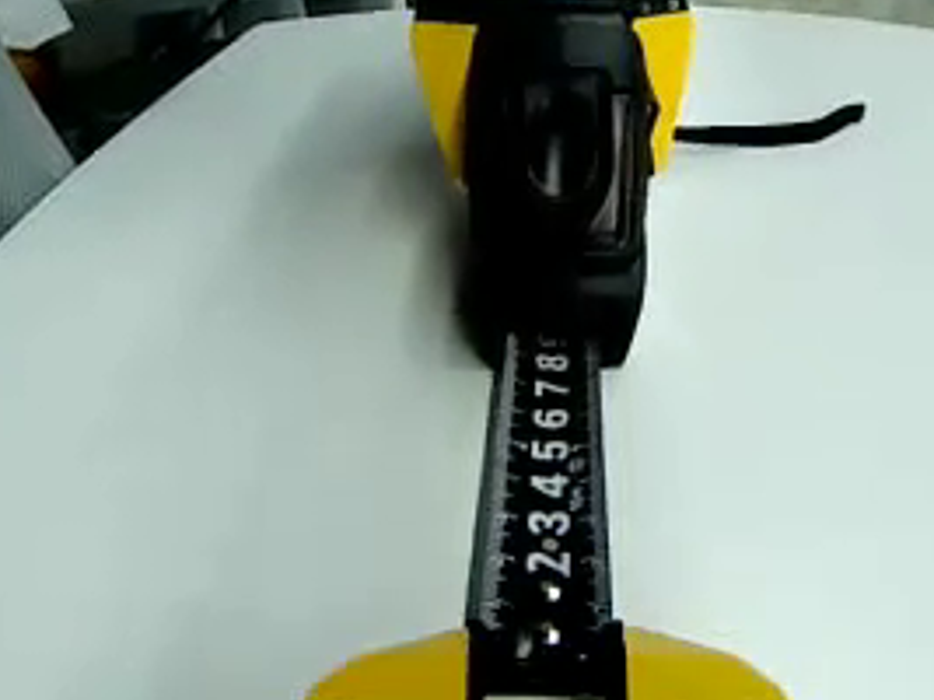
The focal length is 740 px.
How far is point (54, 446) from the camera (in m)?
0.163
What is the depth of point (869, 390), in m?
0.182
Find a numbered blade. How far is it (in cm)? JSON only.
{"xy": [536, 610], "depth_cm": 12.3}
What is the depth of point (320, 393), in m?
0.184
